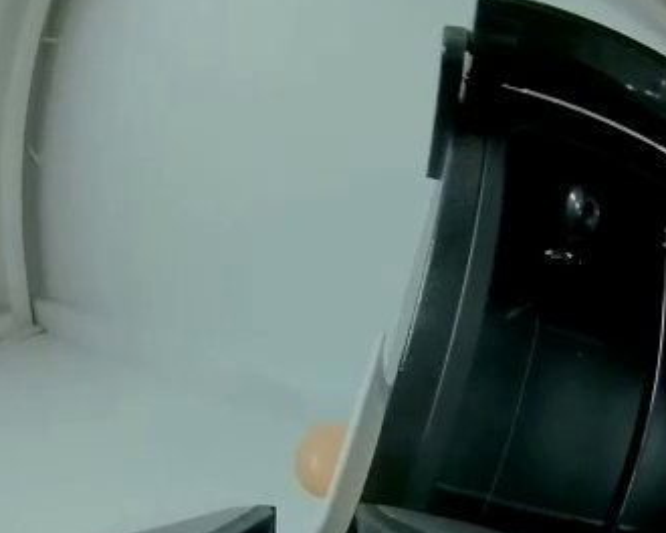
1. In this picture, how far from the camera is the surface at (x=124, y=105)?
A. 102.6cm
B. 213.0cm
A
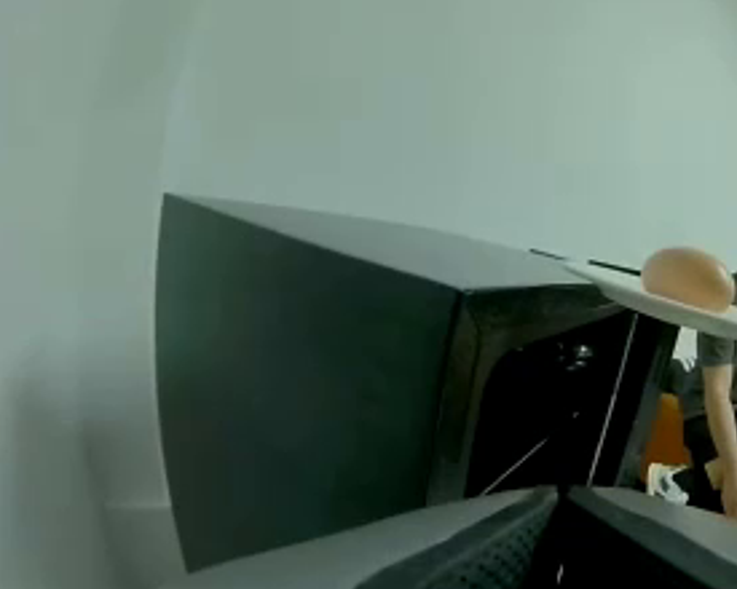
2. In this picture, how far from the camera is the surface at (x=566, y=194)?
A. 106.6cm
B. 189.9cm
A
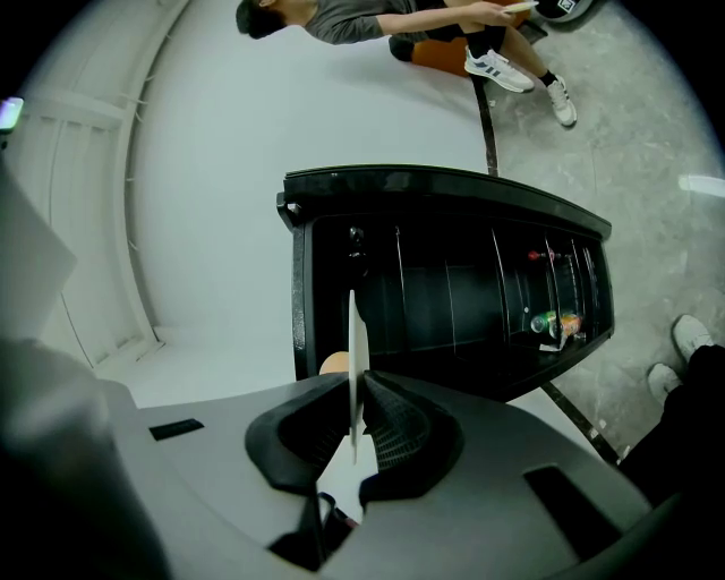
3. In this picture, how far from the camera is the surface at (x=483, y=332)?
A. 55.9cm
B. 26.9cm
A
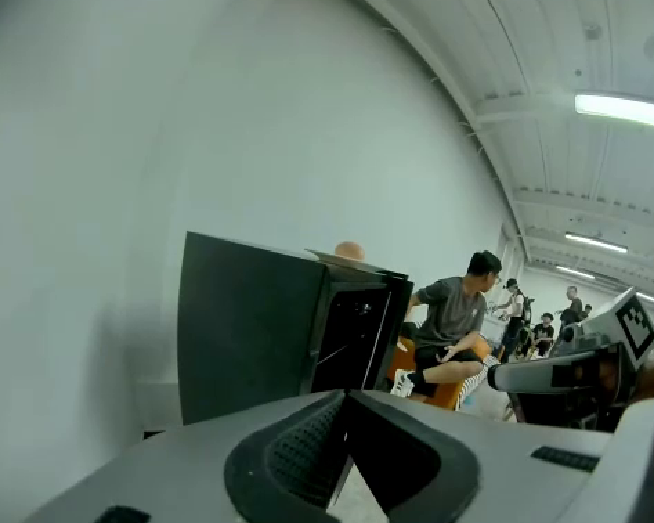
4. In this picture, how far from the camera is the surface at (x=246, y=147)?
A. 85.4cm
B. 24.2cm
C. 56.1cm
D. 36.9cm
A
